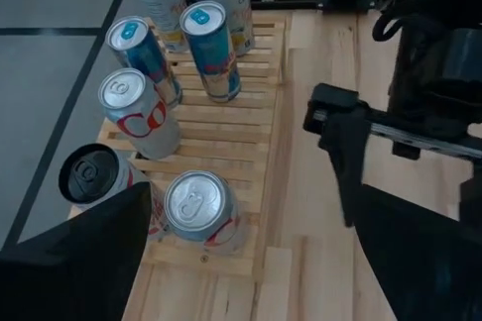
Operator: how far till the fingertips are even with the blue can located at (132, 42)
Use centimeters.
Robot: 27.8 cm
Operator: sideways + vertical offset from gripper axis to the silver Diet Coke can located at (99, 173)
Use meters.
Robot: 0.118 m left, then 0.056 m down
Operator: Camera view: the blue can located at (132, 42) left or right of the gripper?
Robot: left
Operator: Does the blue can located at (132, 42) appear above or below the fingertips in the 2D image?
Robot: above
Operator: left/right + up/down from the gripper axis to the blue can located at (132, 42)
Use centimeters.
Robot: 12.0 cm left, then 4.3 cm up
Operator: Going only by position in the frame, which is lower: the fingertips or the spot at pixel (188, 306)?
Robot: the spot at pixel (188, 306)
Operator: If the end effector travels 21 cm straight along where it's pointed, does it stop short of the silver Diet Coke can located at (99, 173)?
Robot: no
